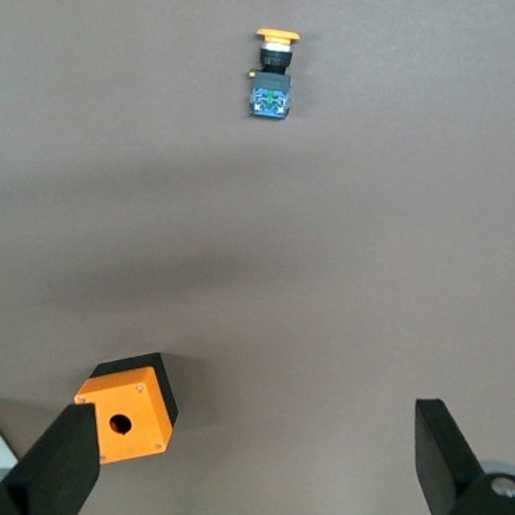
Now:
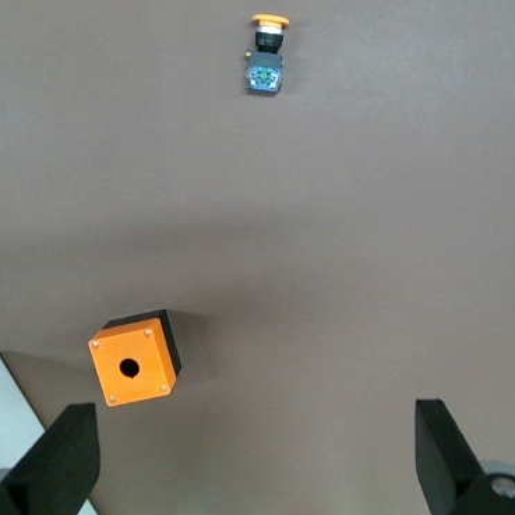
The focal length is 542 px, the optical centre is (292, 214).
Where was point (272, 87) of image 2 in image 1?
[280, 112]
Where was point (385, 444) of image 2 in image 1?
[398, 490]
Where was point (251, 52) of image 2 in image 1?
[256, 72]
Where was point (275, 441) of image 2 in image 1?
[280, 488]
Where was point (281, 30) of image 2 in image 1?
[289, 46]
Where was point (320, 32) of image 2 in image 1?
[334, 48]
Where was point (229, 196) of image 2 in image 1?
[230, 230]
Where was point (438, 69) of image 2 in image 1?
[468, 90]
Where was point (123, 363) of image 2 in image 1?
[113, 419]
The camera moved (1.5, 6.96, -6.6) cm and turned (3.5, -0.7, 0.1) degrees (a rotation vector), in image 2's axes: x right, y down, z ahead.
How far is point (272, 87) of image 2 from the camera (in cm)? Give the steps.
Same point in image 1: (280, 112)
Lens distortion: small
With the camera's turn undone = (280, 112) rotated by (-3.5, 0.7, -0.1) degrees = (287, 146)
Disparity in y = 146 - 87 = 59 px
Pixels from centre = 146 - 214 = -68 px
Depth = (focal length * move down - pixels from centre * move ahead) / disparity = (542 * 6.96 - (-68) * (-6.6)) / 59 = (3772.32 - 448.8) / 59 = 3323.52 / 59 = 56.3 cm
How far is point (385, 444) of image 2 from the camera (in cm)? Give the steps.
Same point in image 1: (398, 490)
Lens distortion: small
With the camera's turn undone = (398, 490) rotated by (-3.5, 0.7, -0.1) degrees = (409, 534)
Disparity in y = 534 - 444 = 90 px
Pixels from centre = 534 - 214 = 320 px
Depth = (focal length * move down - pixels from centre * move ahead) / disparity = (542 * 6.96 - 320 * (-6.6)) / 90 = (3772.32 - (-2112)) / 90 = 5884.32 / 90 = 65.4 cm
